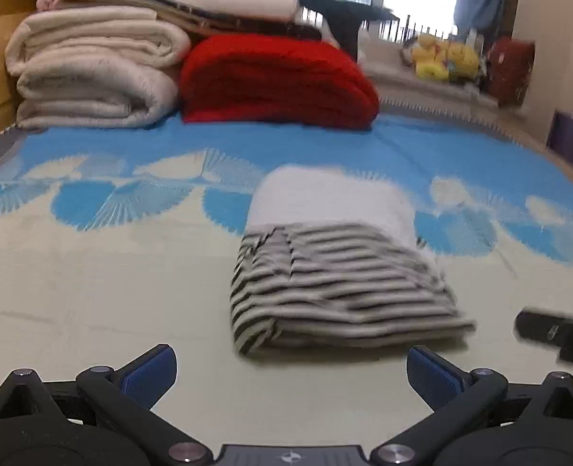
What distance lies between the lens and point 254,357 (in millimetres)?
346

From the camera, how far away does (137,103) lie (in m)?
0.899

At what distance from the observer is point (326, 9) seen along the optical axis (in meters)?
1.003

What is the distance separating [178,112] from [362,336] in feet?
3.067

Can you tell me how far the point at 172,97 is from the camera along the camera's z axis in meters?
0.936

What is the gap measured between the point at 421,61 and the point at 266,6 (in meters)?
0.900

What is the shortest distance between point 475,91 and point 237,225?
150.7 cm

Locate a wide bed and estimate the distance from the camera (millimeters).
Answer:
(64, 287), 394 millimeters

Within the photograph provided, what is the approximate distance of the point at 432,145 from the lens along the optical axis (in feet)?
3.375

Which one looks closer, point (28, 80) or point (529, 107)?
point (28, 80)

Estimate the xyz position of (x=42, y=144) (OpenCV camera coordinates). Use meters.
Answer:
(-0.673, -0.260, 0.800)

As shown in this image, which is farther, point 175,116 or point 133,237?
point 175,116

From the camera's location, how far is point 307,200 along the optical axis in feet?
1.523

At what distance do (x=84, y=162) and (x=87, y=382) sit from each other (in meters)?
0.778

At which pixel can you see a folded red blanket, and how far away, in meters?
(279, 82), 0.925 meters

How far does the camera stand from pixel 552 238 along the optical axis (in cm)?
64.0

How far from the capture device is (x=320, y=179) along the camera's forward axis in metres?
0.504

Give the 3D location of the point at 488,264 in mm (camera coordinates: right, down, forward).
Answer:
(337, 48, 526)

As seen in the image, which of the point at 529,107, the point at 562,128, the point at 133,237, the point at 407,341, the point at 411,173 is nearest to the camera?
the point at 407,341

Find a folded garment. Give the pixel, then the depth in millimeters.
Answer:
[341, 287], 354 millimeters
